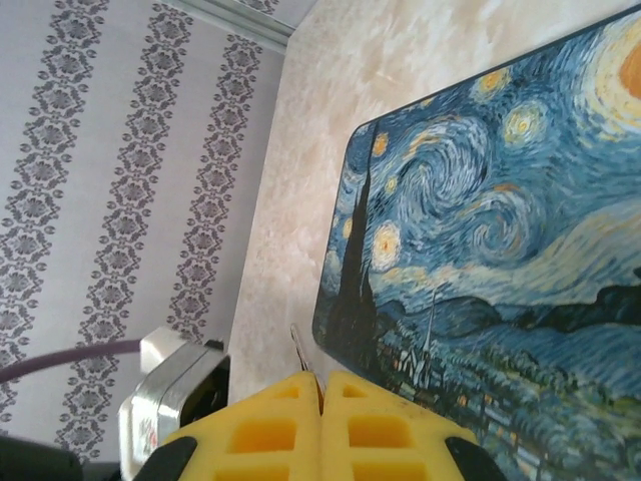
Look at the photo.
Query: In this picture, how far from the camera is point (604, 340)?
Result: 9.1 centimetres
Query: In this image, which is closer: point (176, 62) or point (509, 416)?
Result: point (509, 416)
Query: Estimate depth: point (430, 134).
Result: 16.5 centimetres
